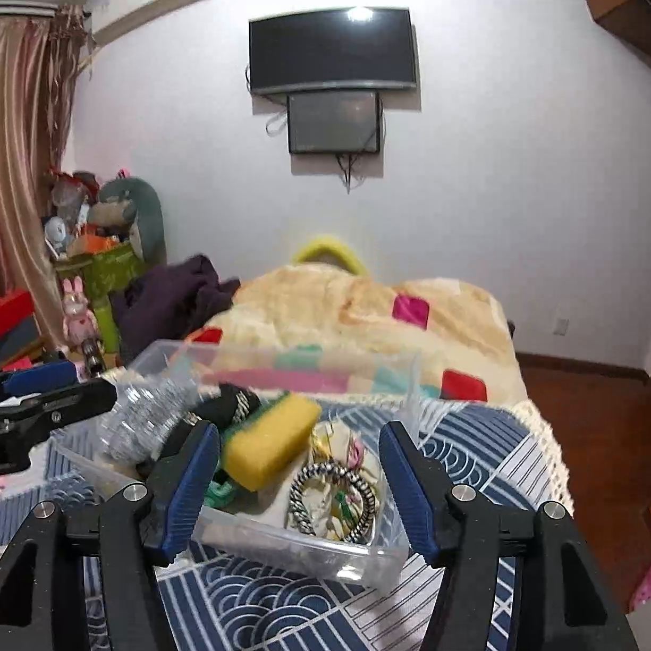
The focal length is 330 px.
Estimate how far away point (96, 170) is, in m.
1.557
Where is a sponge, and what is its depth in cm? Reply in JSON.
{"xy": [260, 450], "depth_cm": 17.6}
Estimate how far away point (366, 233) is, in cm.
142.2
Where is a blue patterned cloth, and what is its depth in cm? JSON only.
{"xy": [248, 623], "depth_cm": 14.8}
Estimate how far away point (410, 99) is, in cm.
104.3
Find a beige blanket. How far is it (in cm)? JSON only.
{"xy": [325, 306], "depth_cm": 73.4}
